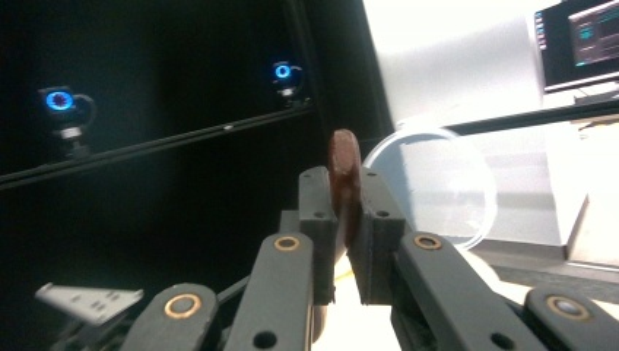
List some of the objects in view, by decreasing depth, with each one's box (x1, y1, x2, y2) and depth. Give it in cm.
black camera: [273, 61, 304, 102], 153.9 cm
computer monitor: [534, 0, 619, 92], 121.2 cm
black camera: [39, 86, 96, 158], 98.2 cm
clear plastic lid: [364, 129, 496, 250], 32.0 cm

